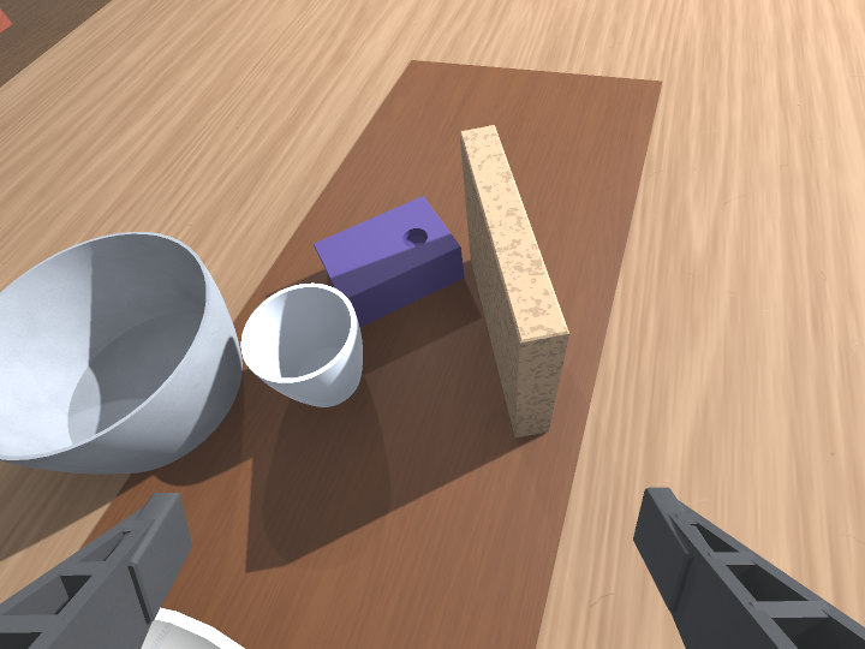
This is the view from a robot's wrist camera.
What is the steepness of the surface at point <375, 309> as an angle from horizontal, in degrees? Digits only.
90
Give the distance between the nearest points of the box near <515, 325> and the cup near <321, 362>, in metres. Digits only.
0.069
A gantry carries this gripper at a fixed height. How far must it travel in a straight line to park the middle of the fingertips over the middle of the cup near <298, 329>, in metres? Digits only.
0.130
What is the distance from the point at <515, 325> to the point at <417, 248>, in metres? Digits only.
0.134
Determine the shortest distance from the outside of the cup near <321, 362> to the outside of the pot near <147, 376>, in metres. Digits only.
0.013
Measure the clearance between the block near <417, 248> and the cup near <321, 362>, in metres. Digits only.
0.007
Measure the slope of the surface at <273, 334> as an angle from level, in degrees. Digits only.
81
